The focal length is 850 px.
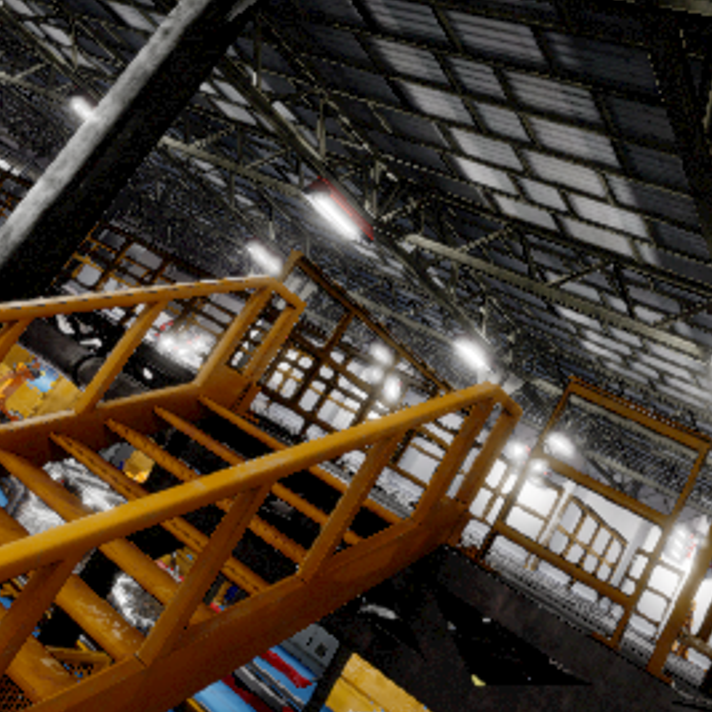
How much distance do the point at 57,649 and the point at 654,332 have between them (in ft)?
29.9

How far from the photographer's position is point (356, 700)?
1777cm

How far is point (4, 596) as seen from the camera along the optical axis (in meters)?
14.5

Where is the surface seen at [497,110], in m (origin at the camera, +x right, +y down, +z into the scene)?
(1.94, -3.36, 11.12)

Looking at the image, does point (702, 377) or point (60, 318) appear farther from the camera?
point (702, 377)

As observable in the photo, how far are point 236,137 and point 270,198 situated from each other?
4.13 meters

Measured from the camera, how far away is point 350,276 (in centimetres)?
2812

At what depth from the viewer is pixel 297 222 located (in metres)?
25.5

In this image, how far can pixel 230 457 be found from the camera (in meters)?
5.81

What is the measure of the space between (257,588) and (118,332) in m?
9.73

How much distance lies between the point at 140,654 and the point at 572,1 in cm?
499

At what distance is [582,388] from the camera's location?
549 cm

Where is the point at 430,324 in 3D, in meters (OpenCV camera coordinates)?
(2.70, -1.22, 29.07)

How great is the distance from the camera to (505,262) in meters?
17.5

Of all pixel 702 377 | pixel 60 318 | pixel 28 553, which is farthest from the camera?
pixel 702 377

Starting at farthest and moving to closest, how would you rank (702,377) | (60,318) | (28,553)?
1. (702,377)
2. (60,318)
3. (28,553)

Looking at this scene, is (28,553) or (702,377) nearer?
(28,553)

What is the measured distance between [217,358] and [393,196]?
10.2 meters

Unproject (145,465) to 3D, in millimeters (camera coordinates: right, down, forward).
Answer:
(-5107, 2581, 23515)

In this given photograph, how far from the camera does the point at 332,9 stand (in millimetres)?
11223

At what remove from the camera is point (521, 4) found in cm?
845

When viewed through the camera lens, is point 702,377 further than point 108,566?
Yes

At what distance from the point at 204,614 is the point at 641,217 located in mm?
8905
